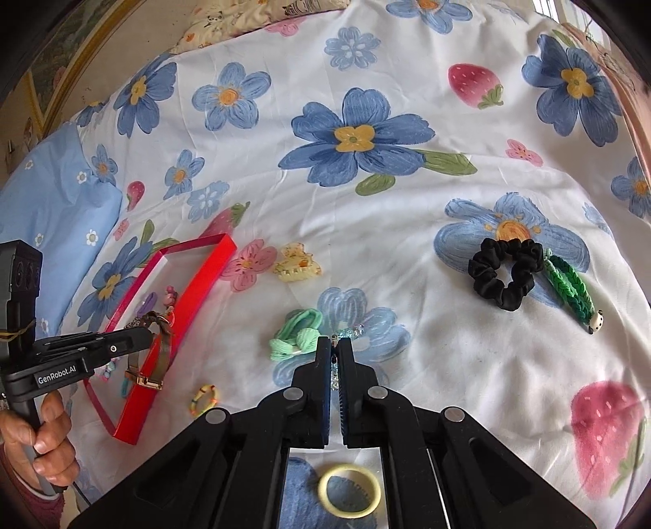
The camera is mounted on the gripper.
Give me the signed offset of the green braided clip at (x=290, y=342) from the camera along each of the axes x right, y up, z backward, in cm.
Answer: (-3.2, -5.1, -19.4)
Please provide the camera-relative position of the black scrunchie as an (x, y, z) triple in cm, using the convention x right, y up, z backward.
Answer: (16.4, 2.2, -15.9)
